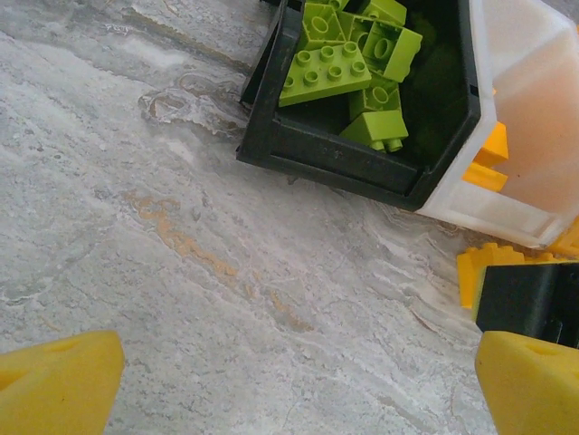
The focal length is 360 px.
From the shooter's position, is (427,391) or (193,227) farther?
(427,391)

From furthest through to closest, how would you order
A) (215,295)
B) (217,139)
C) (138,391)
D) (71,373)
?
(217,139) → (215,295) → (138,391) → (71,373)

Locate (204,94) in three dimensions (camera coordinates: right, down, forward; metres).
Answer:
(-0.055, -0.076, 0.219)

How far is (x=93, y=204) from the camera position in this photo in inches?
6.93

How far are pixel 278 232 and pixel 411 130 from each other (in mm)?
114

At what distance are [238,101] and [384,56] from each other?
104mm

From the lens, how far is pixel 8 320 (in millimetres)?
150

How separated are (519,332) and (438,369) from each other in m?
0.071

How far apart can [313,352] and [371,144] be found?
13.1 cm

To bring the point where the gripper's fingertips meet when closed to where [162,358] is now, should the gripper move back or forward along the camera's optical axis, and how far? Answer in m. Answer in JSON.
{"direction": "forward", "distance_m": 0.077}

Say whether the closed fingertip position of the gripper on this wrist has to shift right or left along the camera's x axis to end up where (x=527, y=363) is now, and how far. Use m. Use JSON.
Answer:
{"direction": "right", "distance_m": 0.048}

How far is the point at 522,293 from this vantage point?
0.584 ft

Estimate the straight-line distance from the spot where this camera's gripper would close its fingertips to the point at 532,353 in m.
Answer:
0.053

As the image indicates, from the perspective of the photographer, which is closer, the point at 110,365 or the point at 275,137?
the point at 110,365

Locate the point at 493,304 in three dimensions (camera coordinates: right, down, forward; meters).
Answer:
(0.110, 0.048, 0.195)

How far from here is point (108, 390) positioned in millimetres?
87

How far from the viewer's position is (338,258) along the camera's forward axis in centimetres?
22.5

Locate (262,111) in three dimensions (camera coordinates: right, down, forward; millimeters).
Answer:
(-15, -52, 172)

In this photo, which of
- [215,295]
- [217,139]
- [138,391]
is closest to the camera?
[138,391]

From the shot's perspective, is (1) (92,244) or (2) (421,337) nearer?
(1) (92,244)

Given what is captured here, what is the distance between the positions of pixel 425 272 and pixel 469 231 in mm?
61

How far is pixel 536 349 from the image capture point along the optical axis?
0.078m

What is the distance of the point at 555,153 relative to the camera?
267 millimetres

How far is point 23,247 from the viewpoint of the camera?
159 mm

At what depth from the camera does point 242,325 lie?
0.189 metres

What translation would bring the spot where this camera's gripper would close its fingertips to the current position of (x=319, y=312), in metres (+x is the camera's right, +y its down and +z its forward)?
(0.014, 0.020, 0.117)
